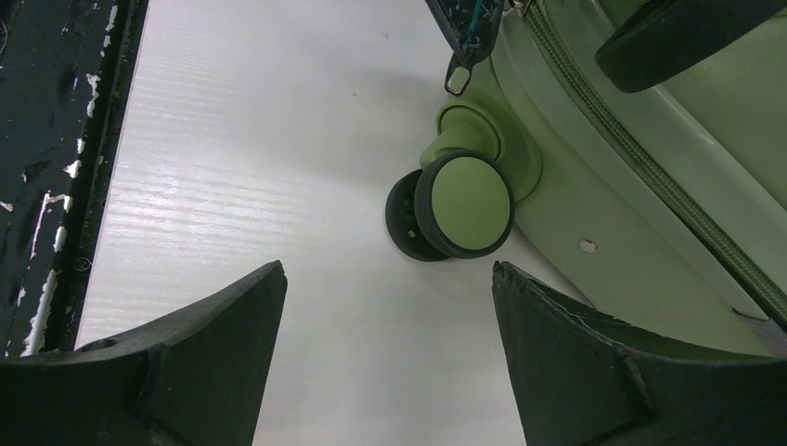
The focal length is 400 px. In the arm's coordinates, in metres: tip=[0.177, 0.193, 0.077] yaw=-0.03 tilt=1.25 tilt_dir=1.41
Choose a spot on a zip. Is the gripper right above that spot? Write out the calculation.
Zip: pixel (768, 296)
Where the gripper would land: (340, 297)
Error right in the picture ≈ 0.141 m
Error up in the picture ≈ -0.009 m
Picture right, in the arm's axes = (cos(yaw), sin(yaw)) = (cos(-0.03), sin(-0.03)) = (1.000, -0.030)
Picture up, in the arm's axes = (-sin(yaw), cos(yaw)) = (0.030, 1.000)
Move = error right * picture right + error up * picture up = 0.141 * (1.000, -0.030) + (-0.009) * (0.030, 1.000) = (0.141, -0.013) m
Goal = tip + move = (0.177, 0.193) + (0.141, -0.013) = (0.318, 0.180) m
Length of the move = sqrt(0.141^2 + (-0.013)^2) = 0.142 m
Lined up (within 0.02 m)? 0.142 >= 0.02, so no
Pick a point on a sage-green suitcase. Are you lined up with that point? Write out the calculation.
Sage-green suitcase: pixel (635, 178)
Where the gripper would land: (340, 297)
Error right in the picture ≈ 0.092 m
Error up in the picture ≈ 0.037 m
Picture right, in the arm's axes = (cos(yaw), sin(yaw)) = (cos(-0.03), sin(-0.03)) = (1.000, -0.030)
Picture up, in the arm's axes = (-sin(yaw), cos(yaw)) = (0.030, 1.000)
Move = error right * picture right + error up * picture up = 0.092 * (1.000, -0.030) + 0.037 * (0.030, 1.000) = (0.093, 0.034) m
Goal = tip + move = (0.177, 0.193) + (0.093, 0.034) = (0.270, 0.227) m
Length of the move = sqrt(0.093^2 + 0.034^2) = 0.099 m
Lined up (within 0.02 m)? 0.099 >= 0.02, so no
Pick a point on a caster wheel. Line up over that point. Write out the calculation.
Caster wheel: pixel (460, 227)
Where the gripper would land: (340, 297)
Error right in the picture ≈ 0.045 m
Error up in the picture ≈ 0.029 m
Picture right, in the arm's axes = (cos(yaw), sin(yaw)) = (cos(-0.03), sin(-0.03)) = (1.000, -0.030)
Picture up, in the arm's axes = (-sin(yaw), cos(yaw)) = (0.030, 1.000)
Move = error right * picture right + error up * picture up = 0.045 * (1.000, -0.030) + 0.029 * (0.030, 1.000) = (0.046, 0.028) m
Goal = tip + move = (0.177, 0.193) + (0.046, 0.028) = (0.223, 0.221) m
Length of the move = sqrt(0.046^2 + 0.028^2) = 0.054 m
Lined up before moving (within 0.02 m)? 0.054 >= 0.02, so no
